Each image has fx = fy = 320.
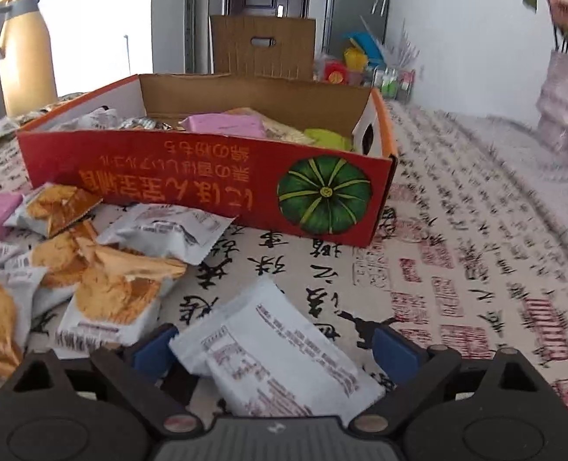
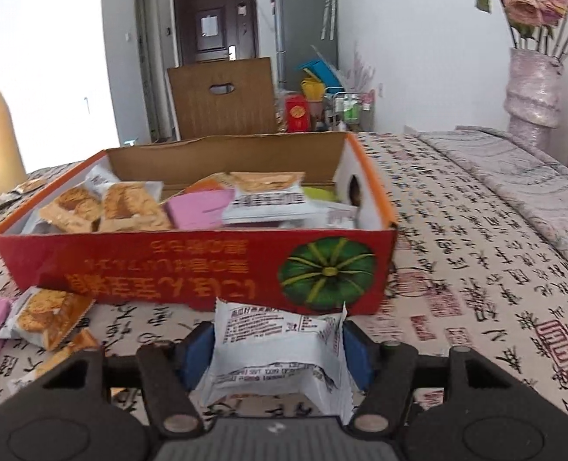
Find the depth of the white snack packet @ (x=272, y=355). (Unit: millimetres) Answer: 120 mm
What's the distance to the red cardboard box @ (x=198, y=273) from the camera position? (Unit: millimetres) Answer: 195 mm
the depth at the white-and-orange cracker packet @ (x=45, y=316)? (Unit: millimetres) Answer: 178 mm
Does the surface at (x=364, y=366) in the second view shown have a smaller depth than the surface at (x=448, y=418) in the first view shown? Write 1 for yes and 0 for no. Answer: 0
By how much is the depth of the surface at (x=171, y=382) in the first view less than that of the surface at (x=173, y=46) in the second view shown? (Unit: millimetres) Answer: 3621 mm
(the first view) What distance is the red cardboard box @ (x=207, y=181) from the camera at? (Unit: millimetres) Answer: 209 mm
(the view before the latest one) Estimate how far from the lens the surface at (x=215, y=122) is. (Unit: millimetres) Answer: 257 mm
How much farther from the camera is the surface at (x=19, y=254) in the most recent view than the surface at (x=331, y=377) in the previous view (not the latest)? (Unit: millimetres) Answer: 86 mm
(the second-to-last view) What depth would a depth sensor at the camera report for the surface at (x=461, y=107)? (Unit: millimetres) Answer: 1128 mm
